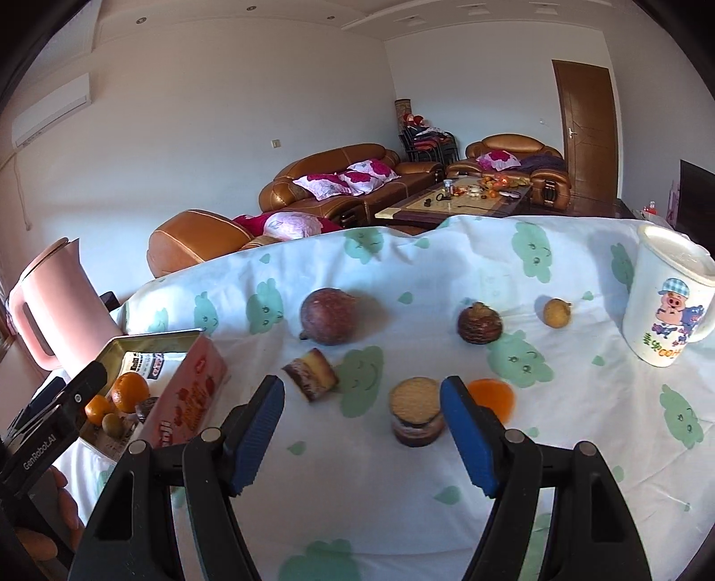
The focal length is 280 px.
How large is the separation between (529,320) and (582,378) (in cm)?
7.8

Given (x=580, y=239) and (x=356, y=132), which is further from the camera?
(x=356, y=132)

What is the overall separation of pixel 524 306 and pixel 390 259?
13.6cm

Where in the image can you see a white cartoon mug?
(670, 300)

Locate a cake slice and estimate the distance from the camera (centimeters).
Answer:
(311, 373), 18.2 centimeters

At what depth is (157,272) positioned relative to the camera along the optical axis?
4.880ft

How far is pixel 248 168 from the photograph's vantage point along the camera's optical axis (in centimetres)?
224.0

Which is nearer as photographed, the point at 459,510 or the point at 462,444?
the point at 462,444

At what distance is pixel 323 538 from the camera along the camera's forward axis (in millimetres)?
109

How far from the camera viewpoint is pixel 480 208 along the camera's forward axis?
142.7cm

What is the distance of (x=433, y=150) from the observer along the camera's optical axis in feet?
10.77

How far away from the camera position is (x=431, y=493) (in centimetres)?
12.3

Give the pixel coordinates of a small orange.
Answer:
(492, 396)

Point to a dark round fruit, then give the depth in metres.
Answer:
(479, 322), 0.200 metres

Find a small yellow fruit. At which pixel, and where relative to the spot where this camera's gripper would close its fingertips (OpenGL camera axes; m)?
(557, 312), offset (0.165, 0.033, -0.061)

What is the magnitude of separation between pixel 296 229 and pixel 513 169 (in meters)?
2.76

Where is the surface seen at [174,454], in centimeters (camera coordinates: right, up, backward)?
(-5.9, -4.6, -6.3)

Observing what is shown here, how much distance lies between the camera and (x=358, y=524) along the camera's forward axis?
115 mm

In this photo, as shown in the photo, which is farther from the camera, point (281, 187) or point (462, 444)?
point (281, 187)

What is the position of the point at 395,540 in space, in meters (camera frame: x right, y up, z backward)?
(0.018, -0.120, -0.103)

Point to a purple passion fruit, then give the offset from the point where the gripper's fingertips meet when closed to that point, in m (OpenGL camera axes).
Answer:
[329, 315], offset (-0.027, 0.030, -0.090)

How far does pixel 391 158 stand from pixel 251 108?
6.254 feet

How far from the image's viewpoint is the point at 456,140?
346.5 cm
